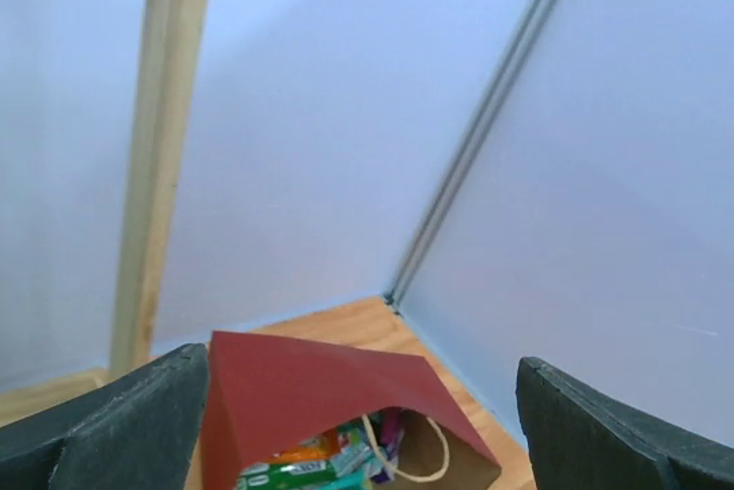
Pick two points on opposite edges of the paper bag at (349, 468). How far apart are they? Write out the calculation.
True size ≈ 31.8 cm
Opposite edges: (202, 454), (491, 483)
Size in pixels = √((491 - 202)² + (483 - 454)²) = 290 px
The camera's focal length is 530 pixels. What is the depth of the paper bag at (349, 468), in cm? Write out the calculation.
Depth = focal length × true size / size in pixels = 530 × 31.8 / 290 = 58.1 cm
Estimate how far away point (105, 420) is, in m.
0.091
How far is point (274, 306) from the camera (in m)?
0.896
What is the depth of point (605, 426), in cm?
9.3
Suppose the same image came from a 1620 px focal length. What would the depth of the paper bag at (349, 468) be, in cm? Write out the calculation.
Depth = focal length × true size / size in pixels = 1620 × 31.8 / 290 = 177.6 cm
